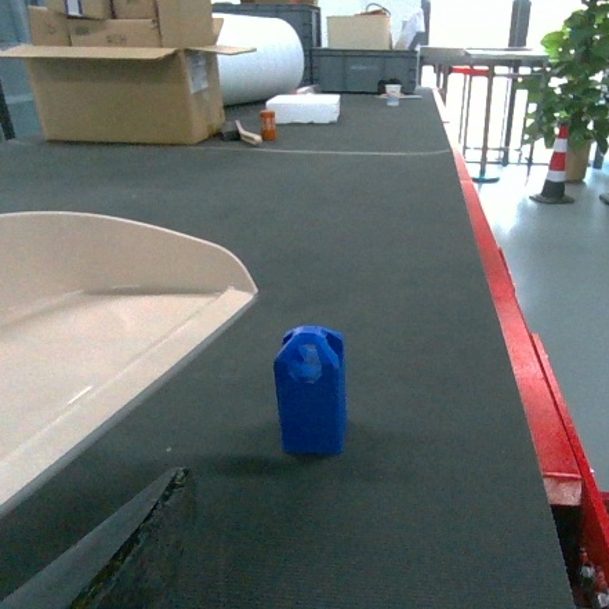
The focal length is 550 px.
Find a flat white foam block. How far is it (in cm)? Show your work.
Position in the image: (304, 109)
Edges: (271, 109), (339, 107)
Apparent size = √((339 − 271)² + (109 − 107)²) = 68 px
Actual size ≈ 24.1 cm
Depth = focal length × actual size ÷ apparent size = 550 × 24.1 ÷ 68 = 194.9 cm
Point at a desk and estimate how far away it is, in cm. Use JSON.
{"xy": [373, 252], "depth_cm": 83.7}
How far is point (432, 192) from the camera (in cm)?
113.7
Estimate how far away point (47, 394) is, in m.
0.31
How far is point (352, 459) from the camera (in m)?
0.42
